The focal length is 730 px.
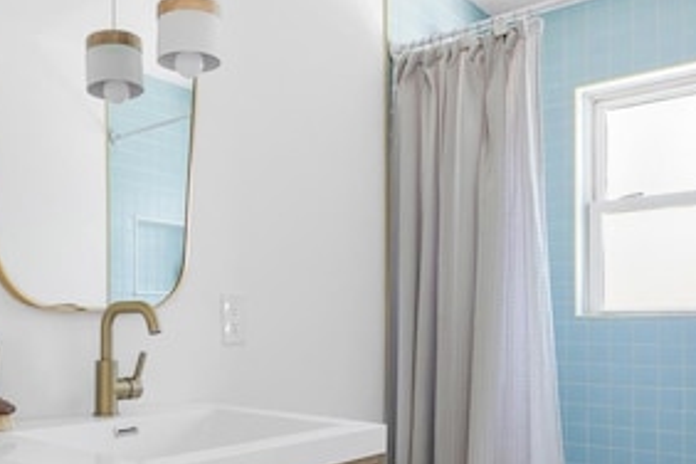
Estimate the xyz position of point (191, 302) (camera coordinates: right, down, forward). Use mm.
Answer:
(-382, 171, 1717)

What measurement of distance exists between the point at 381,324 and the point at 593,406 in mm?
1011

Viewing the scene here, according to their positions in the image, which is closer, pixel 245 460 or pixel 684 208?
pixel 245 460

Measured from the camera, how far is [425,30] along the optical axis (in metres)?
2.86

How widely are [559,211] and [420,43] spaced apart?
0.93m

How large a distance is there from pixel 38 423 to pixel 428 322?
136cm

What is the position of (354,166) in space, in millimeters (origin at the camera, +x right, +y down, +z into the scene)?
(6, -196, 2389)

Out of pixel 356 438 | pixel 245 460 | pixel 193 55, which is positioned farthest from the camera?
pixel 193 55

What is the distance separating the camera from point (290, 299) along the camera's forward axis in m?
2.04

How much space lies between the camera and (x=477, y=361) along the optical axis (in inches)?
86.8

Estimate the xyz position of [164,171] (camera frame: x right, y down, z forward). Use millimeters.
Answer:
(-428, -136, 1667)

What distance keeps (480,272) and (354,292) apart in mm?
381

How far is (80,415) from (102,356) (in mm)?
140

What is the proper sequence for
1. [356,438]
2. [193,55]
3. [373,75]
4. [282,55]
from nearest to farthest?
[356,438]
[193,55]
[282,55]
[373,75]

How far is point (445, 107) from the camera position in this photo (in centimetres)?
245

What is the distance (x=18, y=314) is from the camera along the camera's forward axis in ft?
4.36

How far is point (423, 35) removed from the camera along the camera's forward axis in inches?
112

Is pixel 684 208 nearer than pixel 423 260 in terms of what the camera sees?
No

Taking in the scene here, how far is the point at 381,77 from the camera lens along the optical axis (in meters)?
2.57

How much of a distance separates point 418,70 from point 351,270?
704 millimetres

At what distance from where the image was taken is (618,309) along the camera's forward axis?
296 cm

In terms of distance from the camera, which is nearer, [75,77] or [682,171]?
[75,77]

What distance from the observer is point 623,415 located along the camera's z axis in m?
2.84
